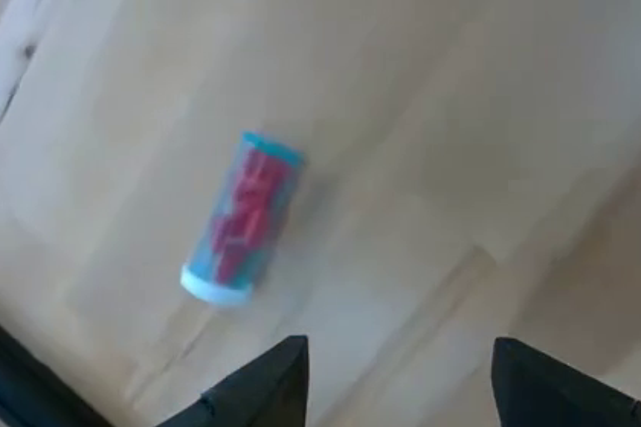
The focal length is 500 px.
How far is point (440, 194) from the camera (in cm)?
18.4
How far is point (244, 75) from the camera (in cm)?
19.0
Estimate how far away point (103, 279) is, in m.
0.217
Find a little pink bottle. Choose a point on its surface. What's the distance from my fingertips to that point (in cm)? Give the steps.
Where the fingertips would meet: at (410, 361), depth ≈ 11.0 cm
Little pink bottle: at (238, 218), depth ≈ 19.9 cm
Ahead = object depth − fingertip depth = 19.9 − 11.0 = 8.9 cm
Right of the fingertips ≈ -6.1 cm
Down from the fingertips ≈ -4.2 cm
Distance = √(ahead² + right² + down²) = √(8.9² + (-6.1)² + (-4.2)²) = 11.6 cm
